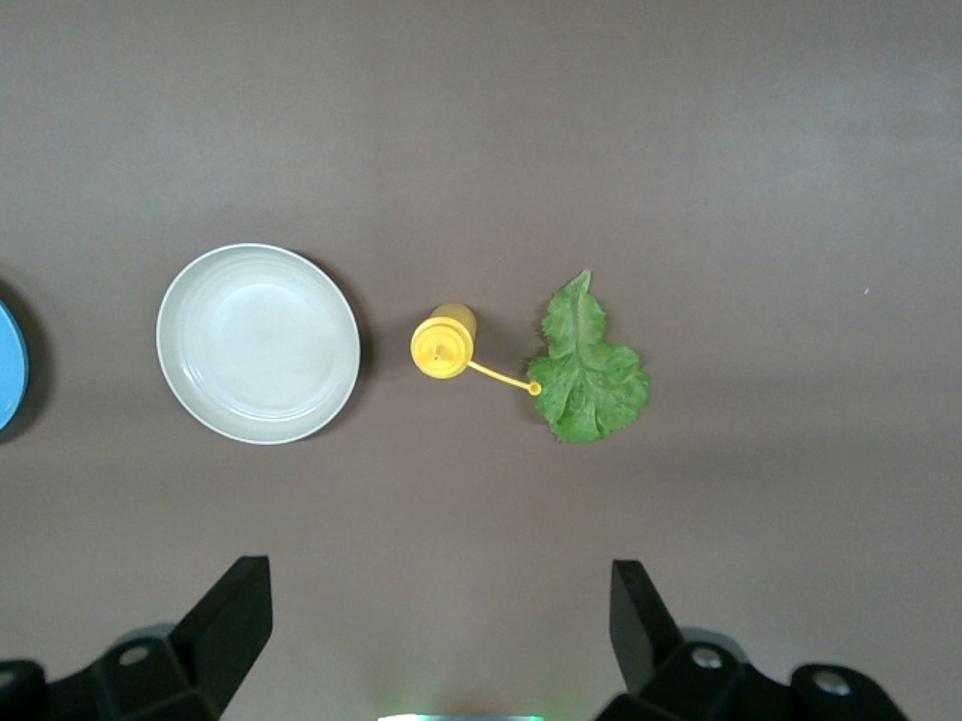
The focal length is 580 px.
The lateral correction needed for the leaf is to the right.
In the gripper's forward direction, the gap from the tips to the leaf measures 0.411 m.
